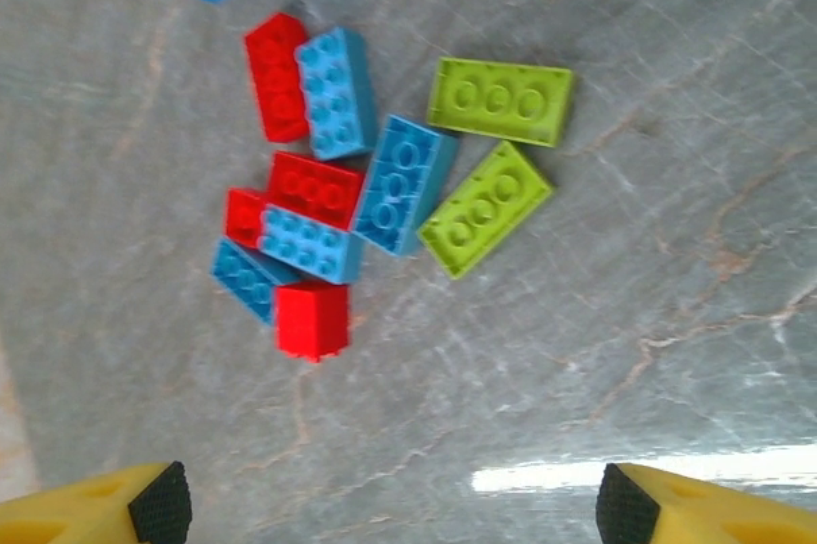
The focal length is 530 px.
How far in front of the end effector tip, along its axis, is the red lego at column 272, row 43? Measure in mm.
260 mm
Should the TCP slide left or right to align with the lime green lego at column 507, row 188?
right
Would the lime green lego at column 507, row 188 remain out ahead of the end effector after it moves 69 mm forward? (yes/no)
yes
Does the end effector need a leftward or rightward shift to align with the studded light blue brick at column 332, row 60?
left
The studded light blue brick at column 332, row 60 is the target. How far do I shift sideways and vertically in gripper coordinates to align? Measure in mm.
31 mm to the left; 59 mm up
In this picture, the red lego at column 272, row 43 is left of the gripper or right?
left
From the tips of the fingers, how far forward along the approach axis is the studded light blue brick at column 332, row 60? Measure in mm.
235 mm
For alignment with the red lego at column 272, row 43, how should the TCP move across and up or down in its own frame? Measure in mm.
68 mm to the left; 67 mm up
